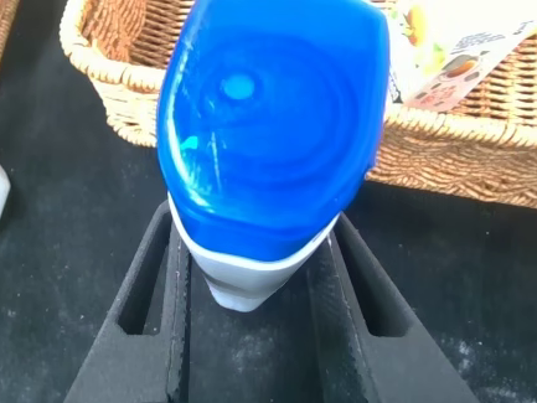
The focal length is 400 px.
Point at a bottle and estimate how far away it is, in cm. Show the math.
Pixel: (269, 137)
Edges: (158, 155), (375, 155)
Apparent size = 375 − 158 = 217 px
Real size ≈ 3.1 cm
Distance from the camera = focal length × real size ÷ apparent size = 400 × 3.1 ÷ 217 = 5.7 cm
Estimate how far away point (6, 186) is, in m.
0.225
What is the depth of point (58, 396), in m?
0.201
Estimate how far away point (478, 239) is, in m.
0.209
